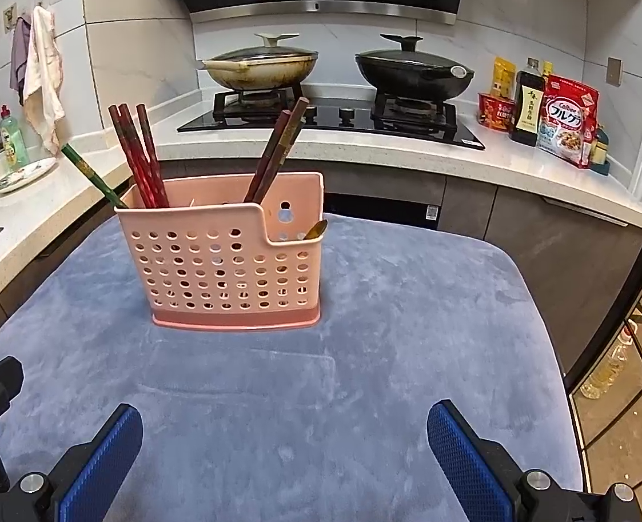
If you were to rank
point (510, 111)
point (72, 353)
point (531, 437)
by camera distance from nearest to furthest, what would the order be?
point (531, 437) → point (72, 353) → point (510, 111)

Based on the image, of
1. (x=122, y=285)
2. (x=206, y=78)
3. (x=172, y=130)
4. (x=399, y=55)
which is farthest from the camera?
(x=206, y=78)

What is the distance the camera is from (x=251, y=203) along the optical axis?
274mm

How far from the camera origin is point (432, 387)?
0.305 metres

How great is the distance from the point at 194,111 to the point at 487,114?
0.938 m

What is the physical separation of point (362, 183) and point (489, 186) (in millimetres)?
281

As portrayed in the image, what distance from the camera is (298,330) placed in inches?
14.11

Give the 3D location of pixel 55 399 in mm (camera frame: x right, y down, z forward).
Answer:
(-263, 131, 259)

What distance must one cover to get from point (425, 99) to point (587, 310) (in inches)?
29.40

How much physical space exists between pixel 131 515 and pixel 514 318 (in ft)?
1.460

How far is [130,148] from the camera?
0.972 ft

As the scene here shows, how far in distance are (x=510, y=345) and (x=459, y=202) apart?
0.457 metres

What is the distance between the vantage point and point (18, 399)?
0.819ft

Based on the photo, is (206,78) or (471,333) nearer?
(471,333)

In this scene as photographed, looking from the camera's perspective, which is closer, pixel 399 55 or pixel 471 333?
pixel 471 333

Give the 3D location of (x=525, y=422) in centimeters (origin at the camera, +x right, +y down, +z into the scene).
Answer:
(19.9, 14.3, 27.0)

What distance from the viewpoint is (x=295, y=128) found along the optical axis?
0.237 meters

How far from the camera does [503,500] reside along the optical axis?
6.3 cm

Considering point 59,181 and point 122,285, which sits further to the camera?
point 59,181

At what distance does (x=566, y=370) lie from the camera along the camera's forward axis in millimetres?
989

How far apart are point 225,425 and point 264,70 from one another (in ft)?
2.712

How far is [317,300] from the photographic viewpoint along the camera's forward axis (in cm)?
35.9

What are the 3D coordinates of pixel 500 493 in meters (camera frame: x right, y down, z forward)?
(0.046, 0.054, 0.065)
